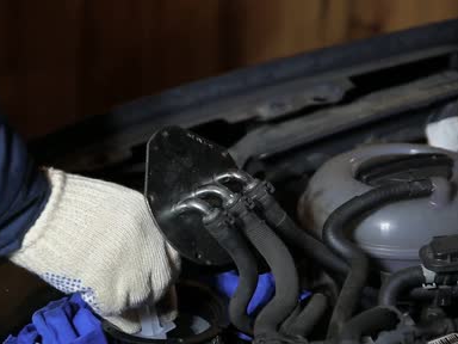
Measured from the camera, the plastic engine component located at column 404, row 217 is 1.107 m away.
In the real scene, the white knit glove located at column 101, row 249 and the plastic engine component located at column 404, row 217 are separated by 0.275 m, point to point.
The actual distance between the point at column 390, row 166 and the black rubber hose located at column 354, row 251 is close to 0.130 m.
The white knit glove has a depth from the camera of 1.029 m.
